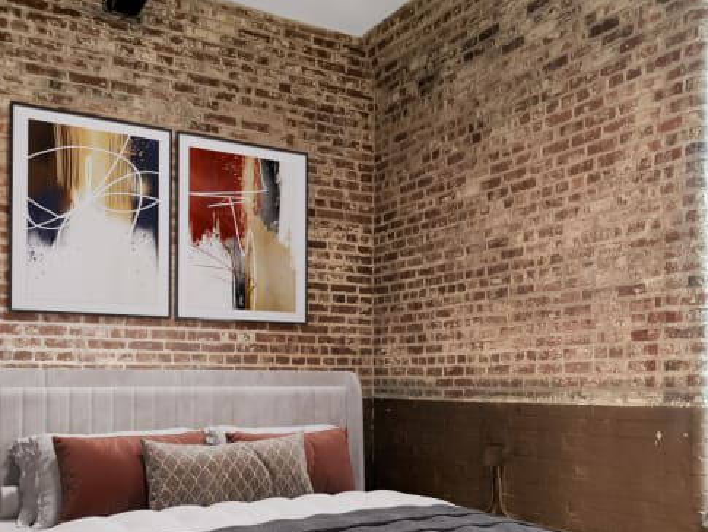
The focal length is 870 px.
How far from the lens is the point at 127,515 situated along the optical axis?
157 inches

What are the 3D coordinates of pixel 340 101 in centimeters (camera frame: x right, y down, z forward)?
(-7, -113, 616)

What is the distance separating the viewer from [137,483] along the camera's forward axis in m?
4.30

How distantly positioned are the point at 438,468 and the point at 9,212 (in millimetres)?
2846

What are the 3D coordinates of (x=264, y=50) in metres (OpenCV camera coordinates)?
(-0.56, -1.39, 5.89)

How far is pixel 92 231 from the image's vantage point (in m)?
5.21

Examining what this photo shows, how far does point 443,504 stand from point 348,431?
1473mm

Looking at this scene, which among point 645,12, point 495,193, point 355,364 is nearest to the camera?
point 645,12

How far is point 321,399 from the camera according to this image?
554 cm

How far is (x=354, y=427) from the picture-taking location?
5590 millimetres

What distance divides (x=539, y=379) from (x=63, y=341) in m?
2.67

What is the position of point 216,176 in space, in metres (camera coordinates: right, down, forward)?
(-0.83, -0.55, 5.60)

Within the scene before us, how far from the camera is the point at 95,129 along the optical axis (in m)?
5.29

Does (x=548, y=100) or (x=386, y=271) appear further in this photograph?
(x=386, y=271)

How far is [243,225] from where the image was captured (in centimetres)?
567

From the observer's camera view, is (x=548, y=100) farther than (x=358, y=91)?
No

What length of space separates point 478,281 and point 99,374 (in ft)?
7.23

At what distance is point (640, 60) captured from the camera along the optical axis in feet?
13.4

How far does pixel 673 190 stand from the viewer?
3836 mm

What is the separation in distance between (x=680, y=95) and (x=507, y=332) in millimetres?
1615

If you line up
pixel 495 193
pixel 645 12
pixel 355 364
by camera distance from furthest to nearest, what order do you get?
1. pixel 355 364
2. pixel 495 193
3. pixel 645 12

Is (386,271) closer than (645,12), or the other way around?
(645,12)

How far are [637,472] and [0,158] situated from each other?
377 centimetres
